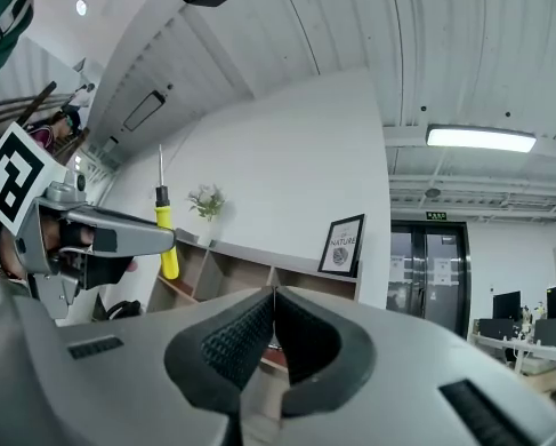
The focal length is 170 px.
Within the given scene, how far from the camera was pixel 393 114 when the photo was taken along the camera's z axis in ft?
4.482

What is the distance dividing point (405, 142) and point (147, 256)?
2.560 meters

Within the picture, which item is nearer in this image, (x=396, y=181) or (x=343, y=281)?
(x=343, y=281)

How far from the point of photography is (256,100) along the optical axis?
1.425 m

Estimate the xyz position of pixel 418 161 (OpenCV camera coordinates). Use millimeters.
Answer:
(1783, -714, 1737)

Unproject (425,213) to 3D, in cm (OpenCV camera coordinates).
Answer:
(239.6, -8.8, 232.4)

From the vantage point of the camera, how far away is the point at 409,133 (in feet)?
4.535

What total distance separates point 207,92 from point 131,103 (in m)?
1.476

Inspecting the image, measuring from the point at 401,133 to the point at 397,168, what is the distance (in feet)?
2.235

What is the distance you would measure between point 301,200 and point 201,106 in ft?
6.655

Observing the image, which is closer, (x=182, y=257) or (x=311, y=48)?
(x=182, y=257)

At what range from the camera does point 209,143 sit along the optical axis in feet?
4.606

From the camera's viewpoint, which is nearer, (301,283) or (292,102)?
(301,283)

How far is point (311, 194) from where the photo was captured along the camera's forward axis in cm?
76.1

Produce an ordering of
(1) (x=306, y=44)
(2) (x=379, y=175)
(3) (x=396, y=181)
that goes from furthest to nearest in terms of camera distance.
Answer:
(3) (x=396, y=181) > (1) (x=306, y=44) > (2) (x=379, y=175)

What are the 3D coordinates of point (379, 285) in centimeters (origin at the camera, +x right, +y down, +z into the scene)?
(33.3, 21.2, 51.8)

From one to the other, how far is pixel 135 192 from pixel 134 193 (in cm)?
3.0

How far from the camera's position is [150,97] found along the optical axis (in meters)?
1.325

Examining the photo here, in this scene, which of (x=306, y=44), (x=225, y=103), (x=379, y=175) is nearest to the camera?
(x=379, y=175)

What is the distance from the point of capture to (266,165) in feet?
3.149

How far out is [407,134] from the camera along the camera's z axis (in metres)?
1.390

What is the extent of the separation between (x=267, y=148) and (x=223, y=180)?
0.360 meters

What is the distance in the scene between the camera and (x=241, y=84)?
56.99 inches
